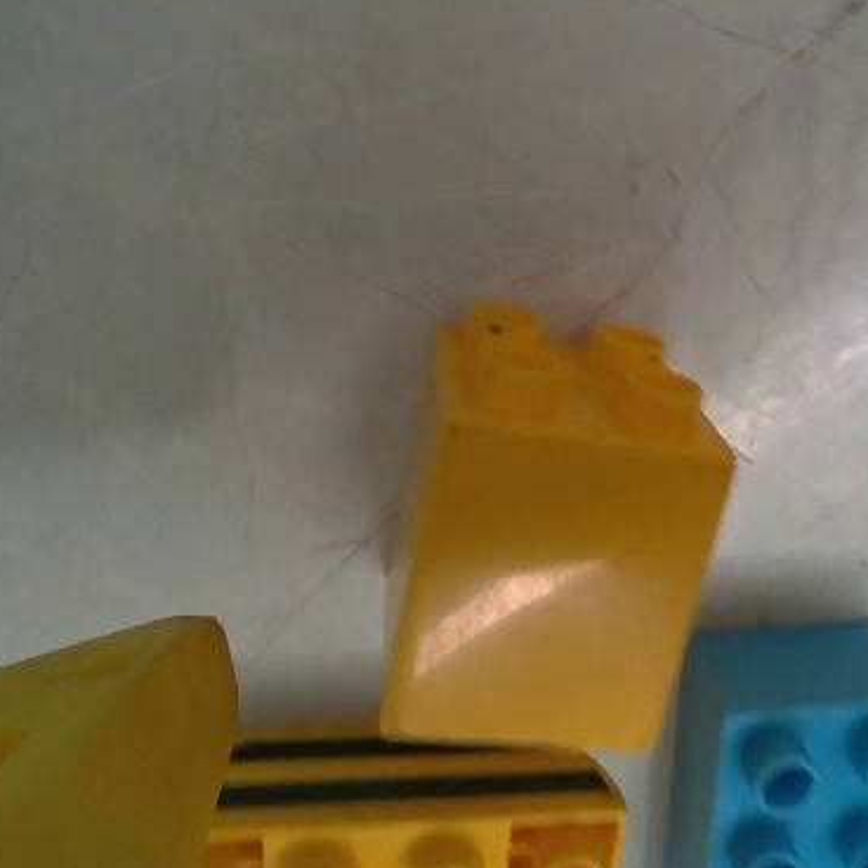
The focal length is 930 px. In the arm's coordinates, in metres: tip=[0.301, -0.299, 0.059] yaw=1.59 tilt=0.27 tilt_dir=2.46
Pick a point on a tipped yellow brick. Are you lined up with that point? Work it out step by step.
Tipped yellow brick: at (560, 564)
Spot straight below the gripper: (569, 628)
Offset right in the image ≈ -0.001 m
Offset up in the image ≈ 0.007 m
Image right, in the arm's axes = (cos(yaw), sin(yaw)) = (cos(1.59), sin(1.59)) = (-0.019, 1.000)
Image up, in the arm's axes = (-sin(yaw), cos(yaw)) = (-1.000, -0.019)
Move = offset right × image right + offset up × image up = -0.001 × (-0.019, 1.000) + 0.007 × (-1.000, -0.019) = (-0.007, -0.001) m
Target = tip + move = (0.301, -0.299) + (-0.007, -0.001) = (0.294, -0.300) m
Length of the move = √((-0.007)² + (-0.001)²) = 0.007 m
Lined up (within 0.02 m)? 0.007 < 0.02, so yes
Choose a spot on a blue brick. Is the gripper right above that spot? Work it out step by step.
Blue brick: at (807, 765)
Spot straight below the gripper: (569, 628)
Offset right in the image ≈ 0.033 m
Offset up in the image ≈ -0.031 m
Image right, in the arm's axes = (cos(yaw), sin(yaw)) = (cos(1.59), sin(1.59)) = (-0.019, 1.000)
Image up, in the arm's axes = (-sin(yaw), cos(yaw)) = (-1.000, -0.019)
Move = offset right × image right + offset up × image up = 0.033 × (-0.019, 1.000) + (-0.031) × (-1.000, -0.019) = (0.030, 0.034) m
Target = tip + move = (0.301, -0.299) + (0.030, 0.034) = (0.331, -0.265) m
Length of the move = √(0.030² + 0.034²) = 0.045 m
Lined up (within 0.02 m)? 0.045 ≥ 0.02, so no
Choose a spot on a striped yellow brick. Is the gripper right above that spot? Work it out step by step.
Striped yellow brick: at (423, 822)
Spot straight below the gripper: (569, 628)
Offset right in the image ≈ -0.017 m
Offset up in the image ≈ -0.037 m
Image right, in the arm's axes = (cos(yaw), sin(yaw)) = (cos(1.59), sin(1.59)) = (-0.019, 1.000)
Image up, in the arm's axes = (-sin(yaw), cos(yaw)) = (-1.000, -0.019)
Move = offset right × image right + offset up × image up = -0.017 × (-0.019, 1.000) + (-0.037) × (-1.000, -0.019) = (0.037, -0.016) m
Target = tip + move = (0.301, -0.299) + (0.037, -0.016) = (0.338, -0.315) m
Length of the move = √(0.037² + (-0.016)²) = 0.040 m
Lined up (within 0.02 m)? 0.040 ≥ 0.02, so no
